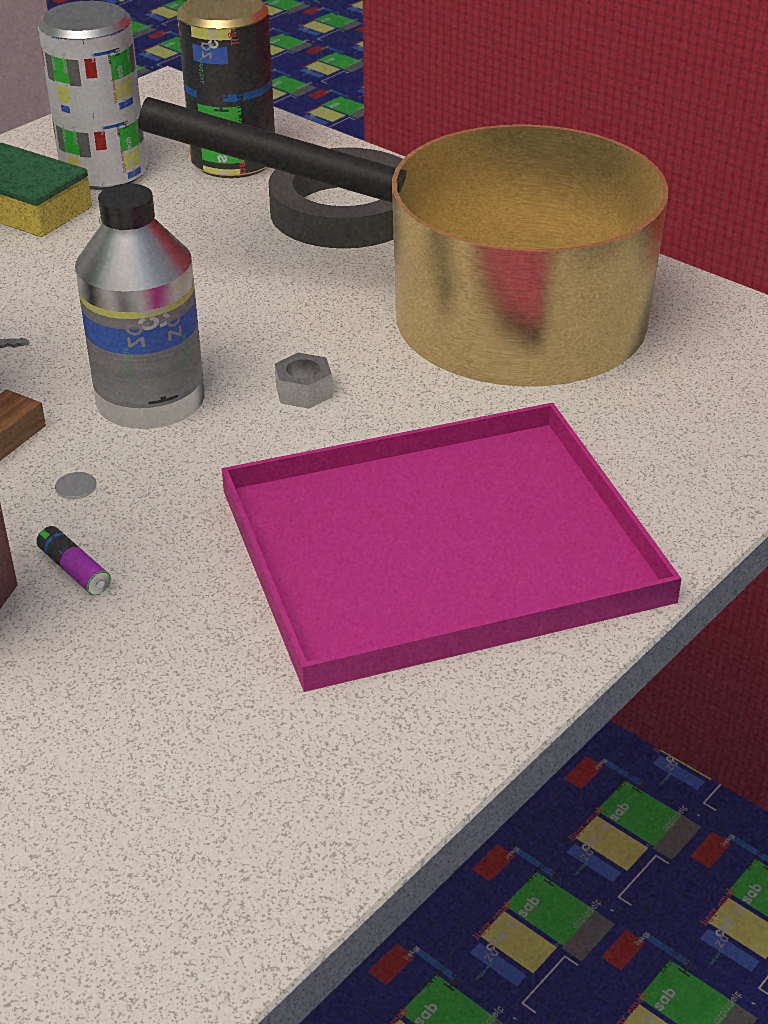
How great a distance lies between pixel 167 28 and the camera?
3.46m

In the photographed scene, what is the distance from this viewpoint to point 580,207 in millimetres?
1016

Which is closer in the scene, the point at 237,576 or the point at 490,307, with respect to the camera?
the point at 237,576

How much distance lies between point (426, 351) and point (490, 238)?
0.455 feet

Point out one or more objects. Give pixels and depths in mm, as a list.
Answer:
- pot (495, 203): 1026 mm
- bottle (139, 315): 845 mm

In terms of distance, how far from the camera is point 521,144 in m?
1.00

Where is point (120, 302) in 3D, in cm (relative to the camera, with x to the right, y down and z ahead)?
(-14.7, -11.7, 83.9)

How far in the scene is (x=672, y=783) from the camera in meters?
1.70

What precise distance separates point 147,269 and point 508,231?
0.30 m

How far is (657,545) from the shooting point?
0.78 m

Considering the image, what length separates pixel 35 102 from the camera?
144.3 cm

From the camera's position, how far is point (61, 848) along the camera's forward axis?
2.141 feet

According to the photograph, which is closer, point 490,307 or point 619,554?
point 619,554

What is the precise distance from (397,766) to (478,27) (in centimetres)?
92.1

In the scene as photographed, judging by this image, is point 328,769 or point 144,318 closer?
point 328,769

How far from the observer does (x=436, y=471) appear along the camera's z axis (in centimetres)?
85.5

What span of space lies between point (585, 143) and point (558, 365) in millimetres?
170

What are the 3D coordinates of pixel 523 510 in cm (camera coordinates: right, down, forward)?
(7.7, -0.1, 82.7)
